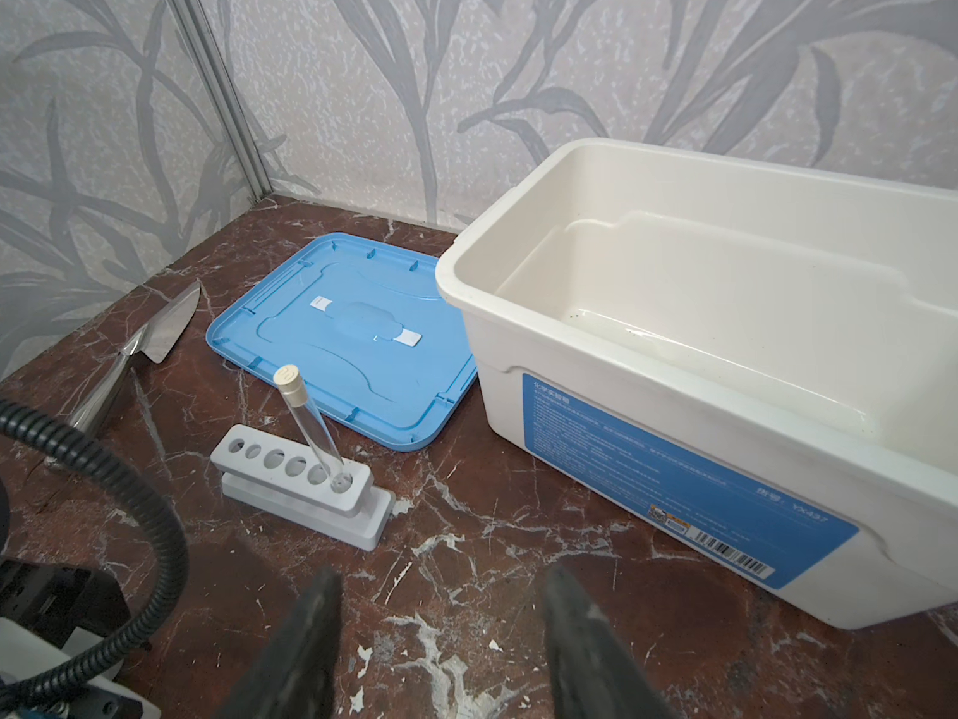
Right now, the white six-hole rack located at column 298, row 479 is 26.9 cm from the gripper tips.
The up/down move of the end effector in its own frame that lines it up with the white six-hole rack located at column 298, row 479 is 15.4 cm down.
